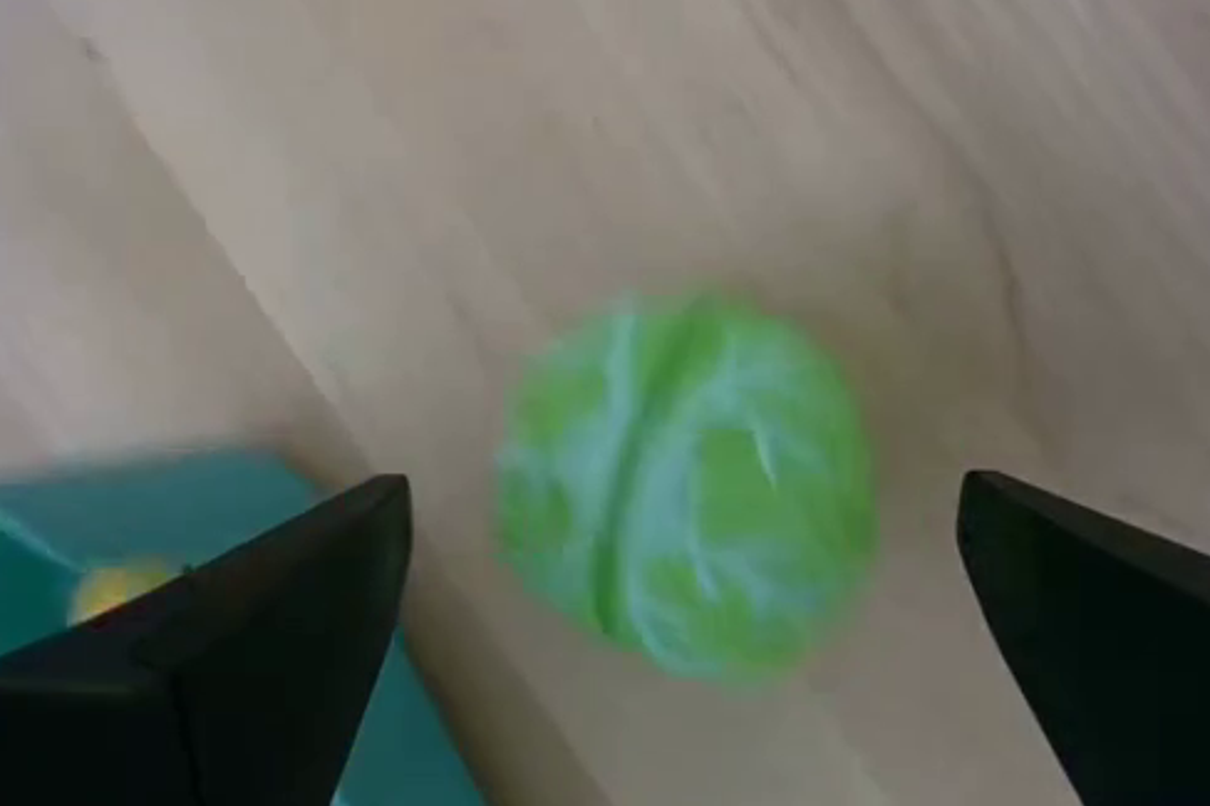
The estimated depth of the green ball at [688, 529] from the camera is 3.7 in.
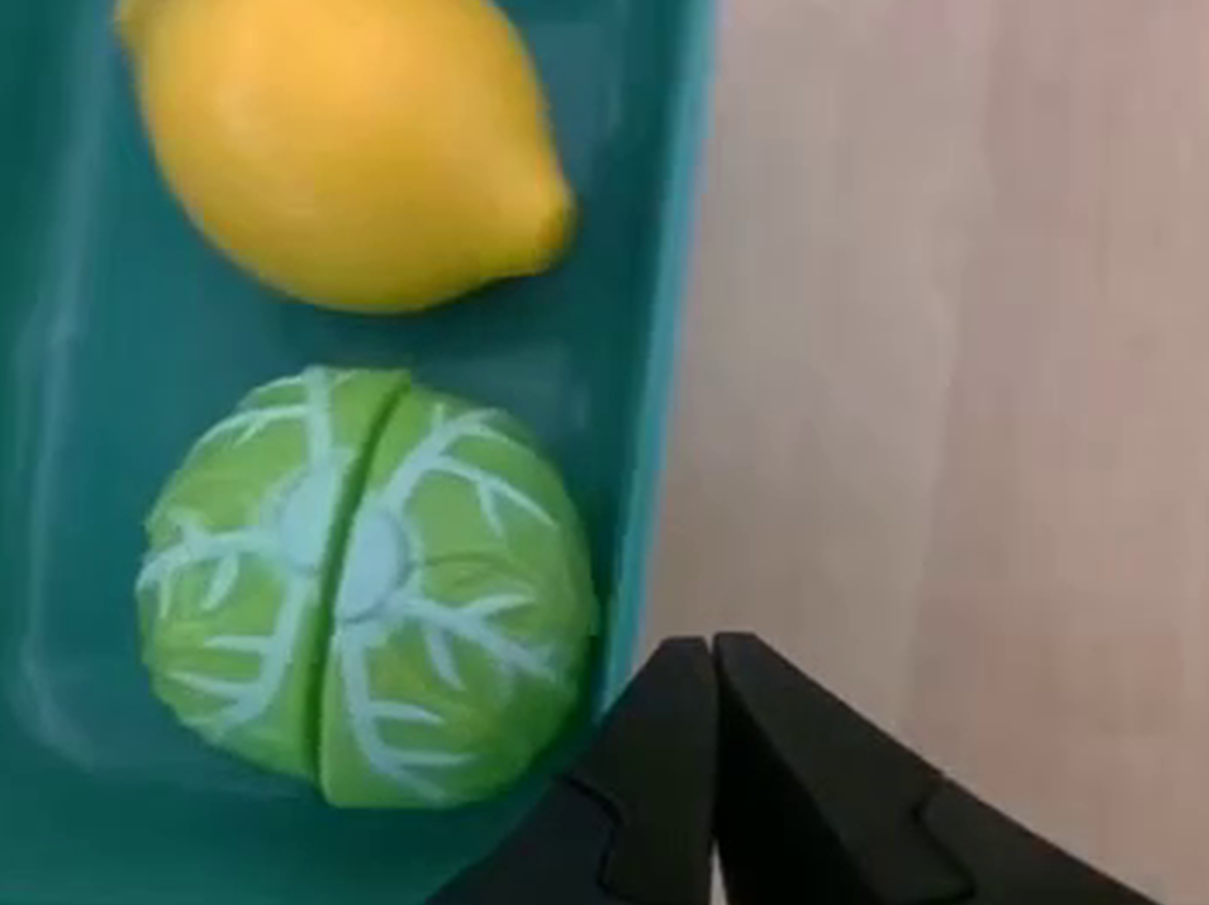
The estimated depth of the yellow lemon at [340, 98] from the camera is 4.7 in.
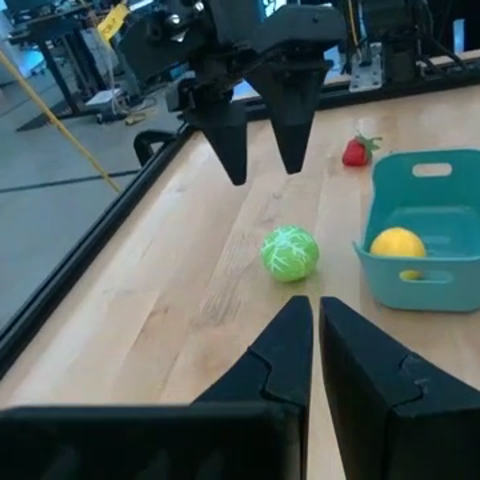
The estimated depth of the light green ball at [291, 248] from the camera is 14.3 in.
